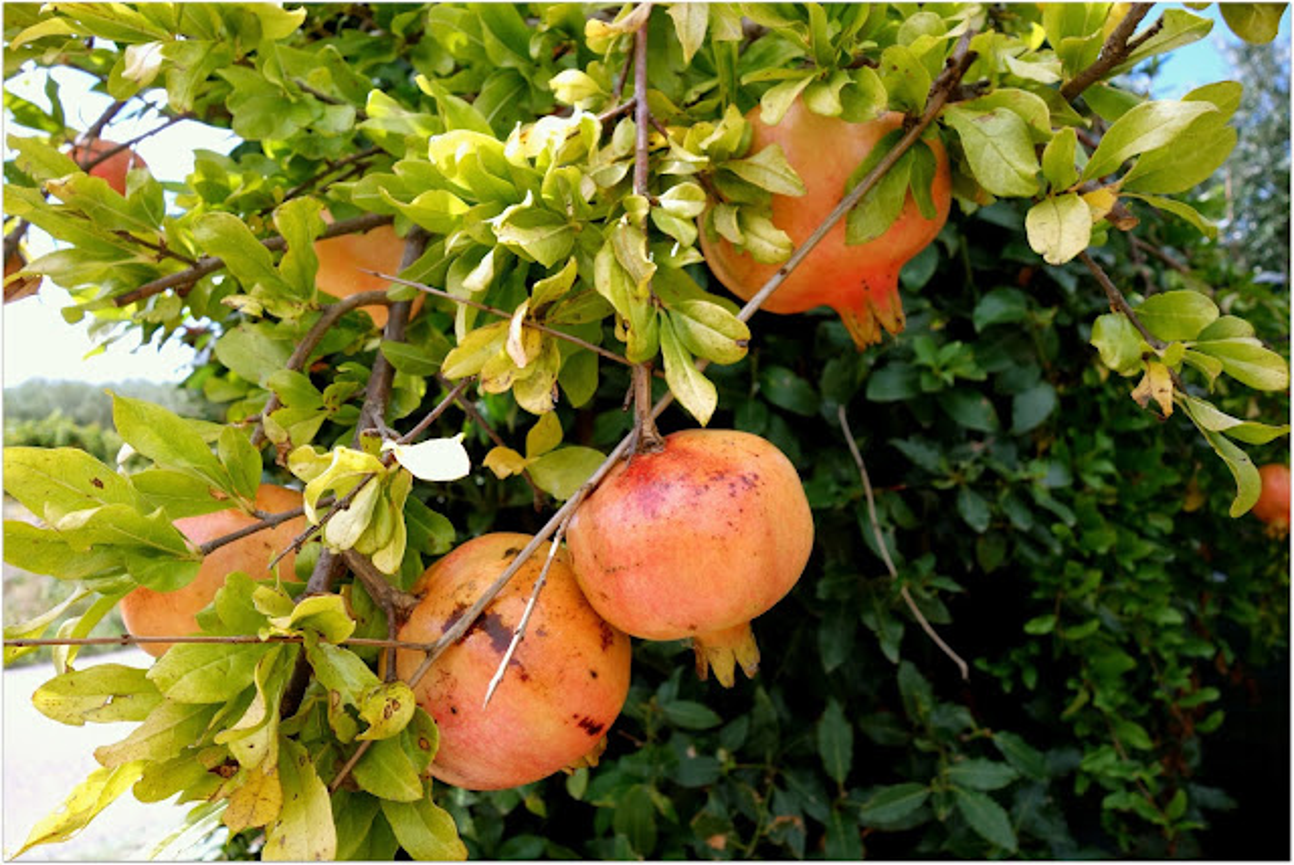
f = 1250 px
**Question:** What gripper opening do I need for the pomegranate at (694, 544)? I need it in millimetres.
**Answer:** Just about 85 mm.

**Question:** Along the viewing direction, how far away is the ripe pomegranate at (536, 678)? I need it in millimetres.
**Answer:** 442 mm, roughly.

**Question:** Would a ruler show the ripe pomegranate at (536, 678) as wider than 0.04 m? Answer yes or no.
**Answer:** Yes.

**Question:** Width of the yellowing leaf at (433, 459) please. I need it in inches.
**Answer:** I'd say 0.5 in.

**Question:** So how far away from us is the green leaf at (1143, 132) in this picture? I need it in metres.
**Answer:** 0.436 m or so.

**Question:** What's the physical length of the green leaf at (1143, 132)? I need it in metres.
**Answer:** I'd say 0.050 m.

